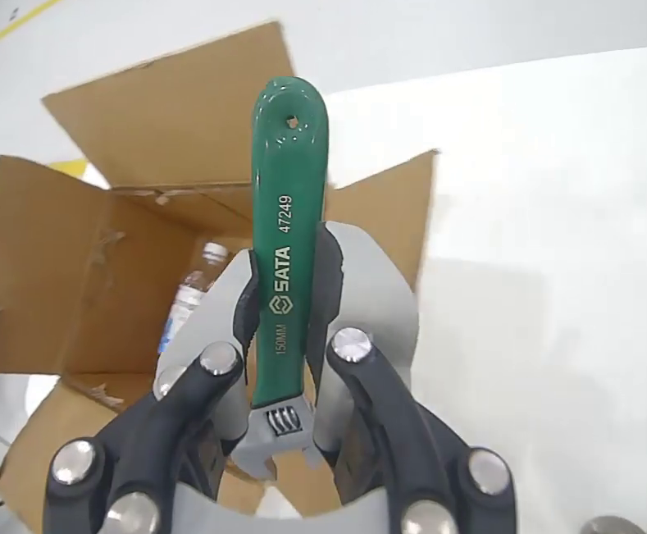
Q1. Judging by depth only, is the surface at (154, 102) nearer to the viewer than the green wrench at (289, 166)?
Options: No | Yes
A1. No

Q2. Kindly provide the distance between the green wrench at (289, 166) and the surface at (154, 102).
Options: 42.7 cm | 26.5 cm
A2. 26.5 cm

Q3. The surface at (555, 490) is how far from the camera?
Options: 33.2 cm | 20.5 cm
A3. 33.2 cm

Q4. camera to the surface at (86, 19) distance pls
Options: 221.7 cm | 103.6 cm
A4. 221.7 cm

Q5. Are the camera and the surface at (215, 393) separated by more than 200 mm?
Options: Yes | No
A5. No

